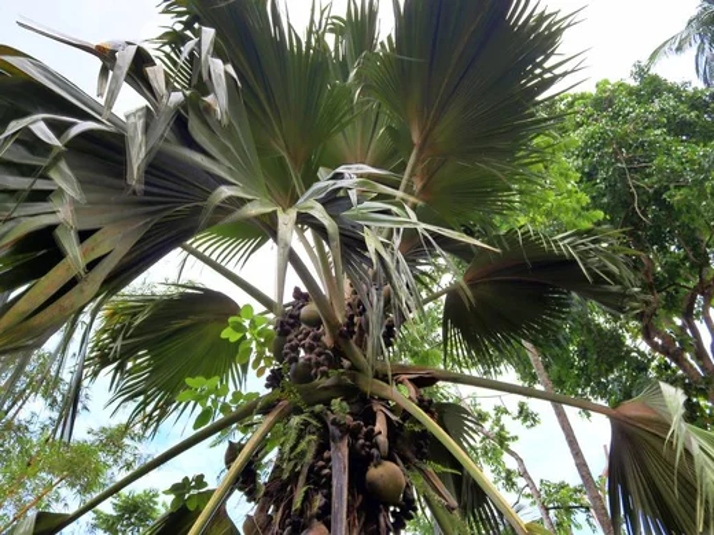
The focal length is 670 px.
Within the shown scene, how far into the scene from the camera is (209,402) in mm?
2155

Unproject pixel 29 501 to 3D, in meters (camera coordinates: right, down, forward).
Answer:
(-2.05, 1.47, 4.11)

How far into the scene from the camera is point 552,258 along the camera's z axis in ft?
8.95

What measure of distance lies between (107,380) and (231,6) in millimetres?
1699

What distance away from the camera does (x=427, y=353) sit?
4.04m

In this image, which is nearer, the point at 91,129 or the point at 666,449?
the point at 91,129

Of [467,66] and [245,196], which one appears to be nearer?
[245,196]

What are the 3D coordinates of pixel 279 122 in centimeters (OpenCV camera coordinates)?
(-26, -49, 224)

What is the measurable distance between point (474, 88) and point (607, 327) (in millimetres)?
4179

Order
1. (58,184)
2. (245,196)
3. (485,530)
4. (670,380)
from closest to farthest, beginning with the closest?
(58,184), (245,196), (485,530), (670,380)

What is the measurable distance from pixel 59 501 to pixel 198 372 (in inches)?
93.8

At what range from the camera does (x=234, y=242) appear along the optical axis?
319cm

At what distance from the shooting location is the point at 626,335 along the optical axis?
6.76m

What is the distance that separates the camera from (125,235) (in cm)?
148

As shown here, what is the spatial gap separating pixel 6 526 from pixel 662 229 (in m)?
5.53

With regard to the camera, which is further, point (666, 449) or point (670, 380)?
point (670, 380)

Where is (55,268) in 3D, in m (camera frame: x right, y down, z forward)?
(-0.60, 0.00, 1.31)

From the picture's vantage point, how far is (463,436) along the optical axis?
292 cm

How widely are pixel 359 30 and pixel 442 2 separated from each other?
80cm

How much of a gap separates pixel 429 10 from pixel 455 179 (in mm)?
685

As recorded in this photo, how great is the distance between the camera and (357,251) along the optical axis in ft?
6.23

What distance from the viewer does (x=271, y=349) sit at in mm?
2329

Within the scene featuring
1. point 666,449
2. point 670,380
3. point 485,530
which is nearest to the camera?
point 666,449
